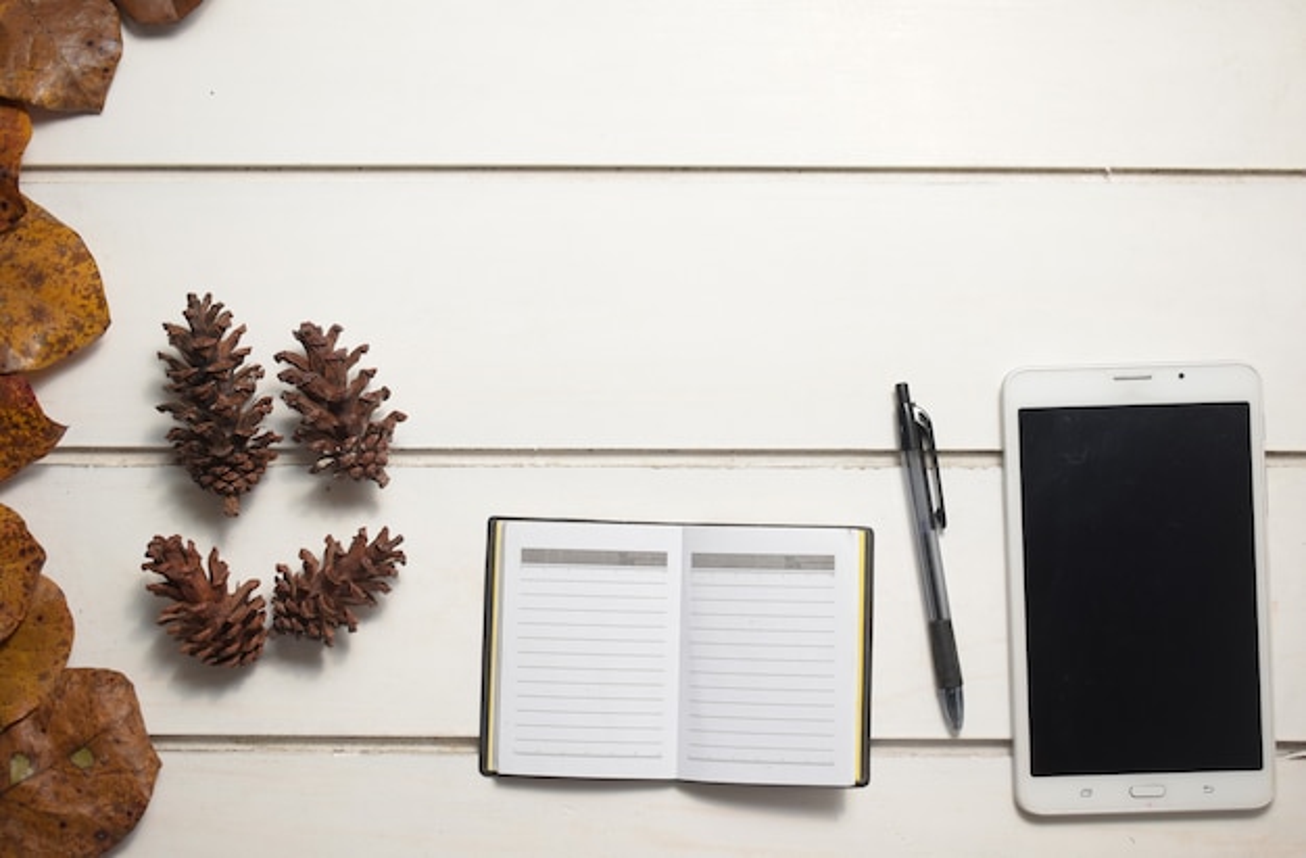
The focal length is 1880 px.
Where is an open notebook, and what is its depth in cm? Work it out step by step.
Position in the image: (676, 652)
Endpoints: (485, 648), (868, 656)
Size in the image = √((868 - 485)² + (656 - 648)²) = 383 px
Physical size ≈ 16.1 cm
Depth = focal length × physical size / size in the image = 1880 × 16.1 / 383 = 79.0 cm
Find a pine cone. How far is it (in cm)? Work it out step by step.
Position in the image: (215, 403)
Endpoints: (192, 295), (238, 514)
Size in the image = √((238 - 192)² + (514 - 295)²) = 224 px
Physical size ≈ 9.1 cm
Depth = focal length × physical size / size in the image = 1880 × 9.1 / 224 = 76.4 cm
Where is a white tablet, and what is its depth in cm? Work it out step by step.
Position in the image: (1140, 589)
Endpoints: (1127, 368), (1148, 811)
Size in the image = √((1148 - 1127)² + (811 - 368)²) = 443 px
Physical size ≈ 18.5 cm
Depth = focal length × physical size / size in the image = 1880 × 18.5 / 443 = 78.5 cm
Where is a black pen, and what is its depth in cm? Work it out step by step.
Position in the image: (929, 543)
Endpoints: (904, 385), (954, 731)
Size in the image = √((954 - 904)² + (731 - 385)²) = 350 px
Physical size ≈ 14.6 cm
Depth = focal length × physical size / size in the image = 1880 × 14.6 / 350 = 78.4 cm
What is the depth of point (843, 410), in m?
0.794
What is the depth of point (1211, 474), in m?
0.786
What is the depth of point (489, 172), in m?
0.795
